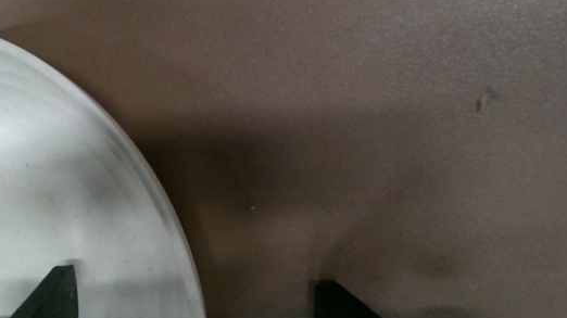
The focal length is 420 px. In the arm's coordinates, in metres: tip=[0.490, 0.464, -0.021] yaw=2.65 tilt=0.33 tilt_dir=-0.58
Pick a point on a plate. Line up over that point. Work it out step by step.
Plate: pixel (10, 177)
Where the gripper would land: (201, 271)
Gap right in the image ≈ -0.062 m
Gap up in the image ≈ 0.040 m
Image right, in the arm's axes = (cos(yaw), sin(yaw)) = (cos(2.65), sin(2.65)) = (-0.882, 0.472)
Image up, in the arm's axes = (-sin(yaw), cos(yaw)) = (-0.472, -0.882)
Move = gap right * image right + gap up * image up = -0.062 * (-0.882, 0.472) + 0.040 * (-0.472, -0.882) = (0.036, -0.065) m
New position = tip + move = (0.490, 0.464) + (0.036, -0.065) = (0.526, 0.399) m
Length of the move = sqrt(0.036^2 + (-0.065)^2) = 0.074 m
Lined up before moving (within 0.02 m)? 0.074 >= 0.02, so no
